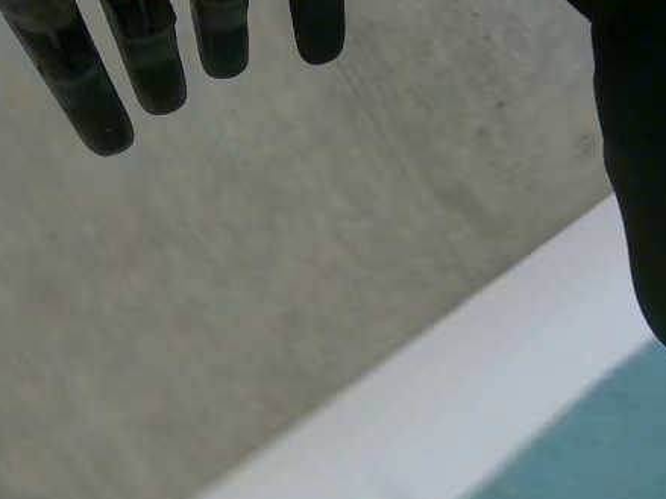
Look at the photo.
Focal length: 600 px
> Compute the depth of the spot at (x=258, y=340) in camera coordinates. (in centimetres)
64.1 cm
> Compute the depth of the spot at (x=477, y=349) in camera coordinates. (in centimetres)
57.4 cm
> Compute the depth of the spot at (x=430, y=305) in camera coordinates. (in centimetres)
68.5 cm
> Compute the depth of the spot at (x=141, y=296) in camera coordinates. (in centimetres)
61.5 cm
